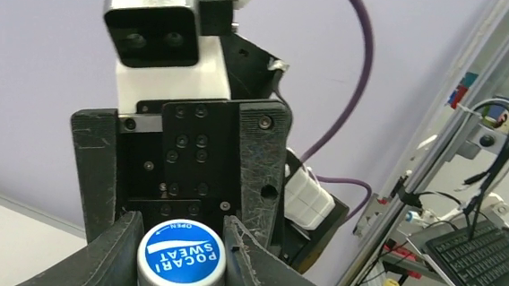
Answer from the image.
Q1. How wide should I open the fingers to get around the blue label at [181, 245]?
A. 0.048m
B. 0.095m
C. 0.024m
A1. C

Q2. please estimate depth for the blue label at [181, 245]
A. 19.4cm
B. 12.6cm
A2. B

